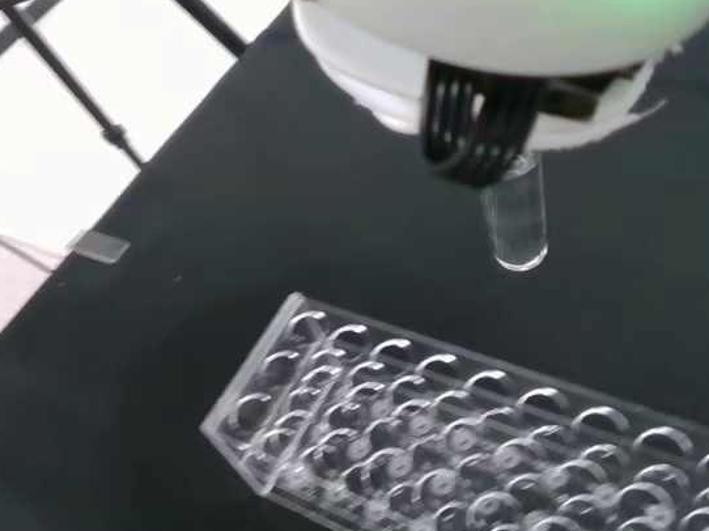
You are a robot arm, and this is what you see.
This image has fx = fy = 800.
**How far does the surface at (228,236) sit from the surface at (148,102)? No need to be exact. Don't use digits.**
One thousand two hundred ninety-one millimetres

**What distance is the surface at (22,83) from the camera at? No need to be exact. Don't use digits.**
One thousand nine hundred eighty millimetres

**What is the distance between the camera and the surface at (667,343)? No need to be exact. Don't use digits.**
Four hundred ten millimetres

